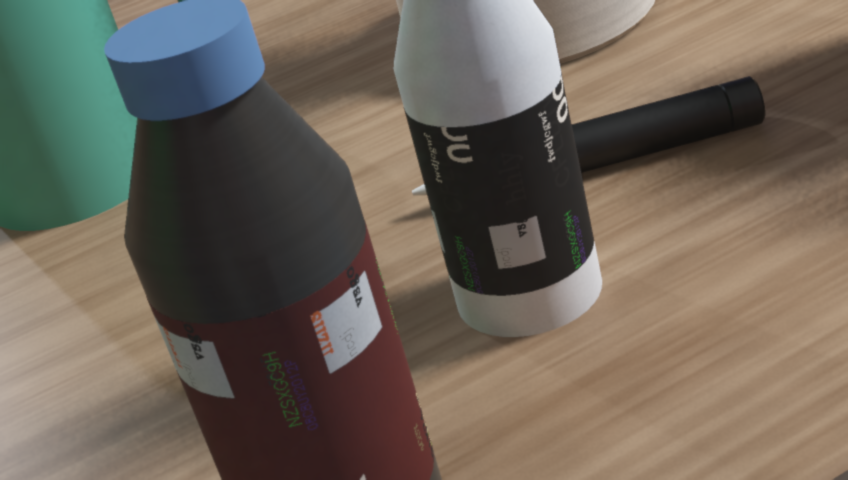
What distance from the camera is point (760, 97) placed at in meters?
0.46

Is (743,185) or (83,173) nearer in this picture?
(743,185)

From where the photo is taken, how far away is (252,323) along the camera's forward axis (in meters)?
0.28

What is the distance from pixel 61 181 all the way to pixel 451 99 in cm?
21.6

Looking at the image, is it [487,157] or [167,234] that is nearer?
[167,234]

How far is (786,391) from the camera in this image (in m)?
0.35

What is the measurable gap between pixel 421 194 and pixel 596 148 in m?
0.06

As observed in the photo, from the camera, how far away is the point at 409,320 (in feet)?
1.36

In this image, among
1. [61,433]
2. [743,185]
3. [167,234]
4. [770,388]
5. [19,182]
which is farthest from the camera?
[19,182]

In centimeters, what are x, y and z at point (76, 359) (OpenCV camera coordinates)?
(-11.3, 3.9, 44.0)

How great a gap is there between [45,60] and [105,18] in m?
0.03

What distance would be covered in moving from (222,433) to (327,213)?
59mm

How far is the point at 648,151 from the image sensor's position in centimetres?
46.0

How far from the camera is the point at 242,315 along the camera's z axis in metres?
0.28

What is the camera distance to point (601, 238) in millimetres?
428

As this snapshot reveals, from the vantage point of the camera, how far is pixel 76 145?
510 millimetres

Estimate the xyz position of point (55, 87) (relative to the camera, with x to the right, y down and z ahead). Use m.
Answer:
(-0.136, -0.056, 0.498)

